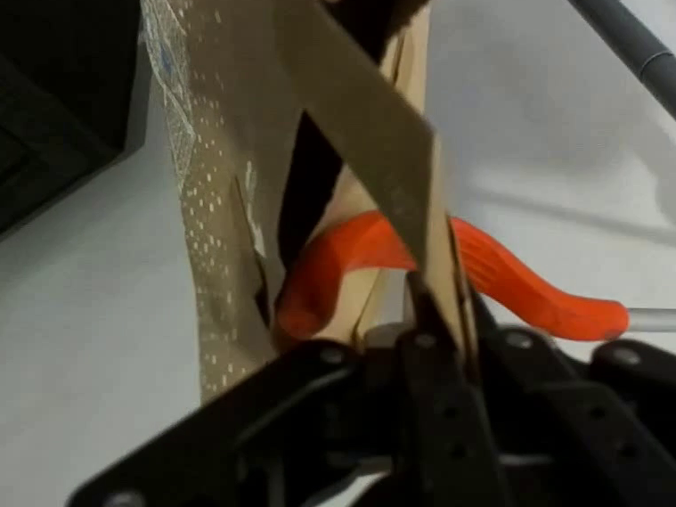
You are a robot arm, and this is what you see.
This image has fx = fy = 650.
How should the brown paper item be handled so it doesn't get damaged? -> Grip it gently and avoid pulling hard on its edges, since paper can tear easily.
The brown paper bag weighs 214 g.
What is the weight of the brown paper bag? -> 214 g
Find the distance between point (63, 4) and the camera. I need it in cm. A rough figure will do. Don't use digits. -> One hundred ten centimetres
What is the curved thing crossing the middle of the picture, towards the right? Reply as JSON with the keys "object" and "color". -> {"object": "curved handle", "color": "orange-red"}
Distance of the hook located at (515, 280) from the lens in cm? A rough figure will do. Don't use digits. -> Twenty-two centimetres
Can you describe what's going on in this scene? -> A black gripper at the bottom of the view is close to a brown paper bag with pale markings on its side. A curved orange-red handle on a grey shaft passes through the opening of the bag. Behind them is a plain pale surface, with a dark object at the upper left and a dark grey rod at the upper right.
Please tell me the depth of point (77, 151) as seen from the camera. I need it in cm. A rough figure will do. Don't use digits. -> One hundred one centimetres
